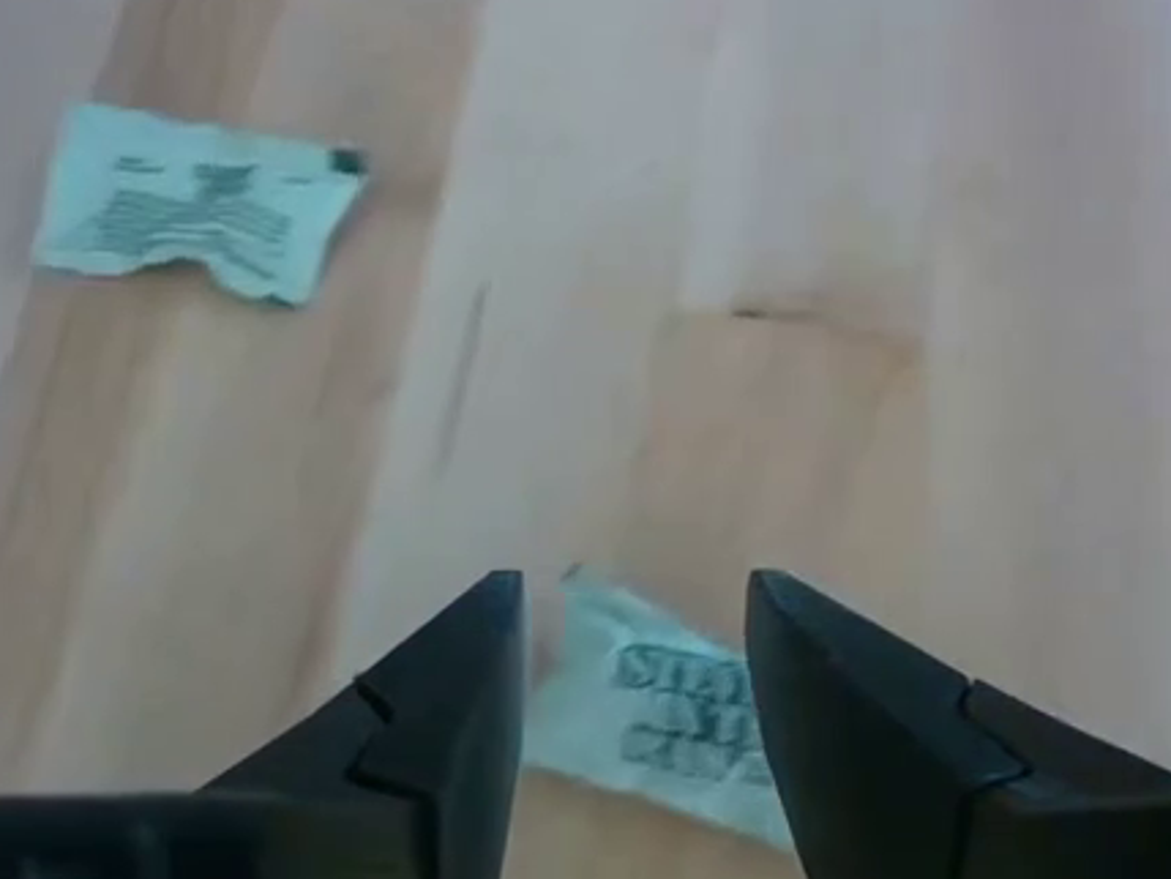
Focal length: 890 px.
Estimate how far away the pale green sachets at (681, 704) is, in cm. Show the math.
Actual size ≈ 2.4 cm
Endpoints: (650, 798), (703, 638)
Size in pixels = √((703 − 650)² + (798 − 638)²) = 169 px
Distance = focal length × actual size / size in pixels = 890 × 2.4 / 169 = 12.6 cm
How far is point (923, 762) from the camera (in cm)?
6.5
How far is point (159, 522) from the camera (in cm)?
14.9
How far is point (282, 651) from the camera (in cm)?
14.1
